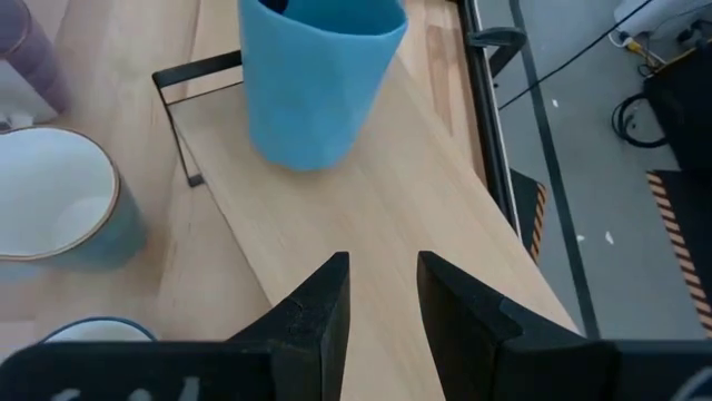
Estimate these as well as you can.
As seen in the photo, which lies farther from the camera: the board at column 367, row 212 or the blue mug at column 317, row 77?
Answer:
Of the board at column 367, row 212 and the blue mug at column 317, row 77, the one farther from the camera is the board.
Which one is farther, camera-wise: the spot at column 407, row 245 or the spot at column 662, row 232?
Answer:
Between the spot at column 407, row 245 and the spot at column 662, row 232, the more distant from the lens is the spot at column 662, row 232.
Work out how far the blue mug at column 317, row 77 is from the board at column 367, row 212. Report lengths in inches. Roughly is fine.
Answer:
Between the blue mug at column 317, row 77 and the board at column 367, row 212, the distance is 5 inches.
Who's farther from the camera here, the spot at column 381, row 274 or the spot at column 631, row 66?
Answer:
Of the two, the spot at column 381, row 274 and the spot at column 631, row 66, the farther is the spot at column 631, row 66.
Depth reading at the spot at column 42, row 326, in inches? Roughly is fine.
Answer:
The range from the camera to the spot at column 42, row 326 is 12 inches.
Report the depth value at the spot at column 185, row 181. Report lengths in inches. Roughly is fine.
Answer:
Looking through the camera, the spot at column 185, row 181 is about 15 inches away.
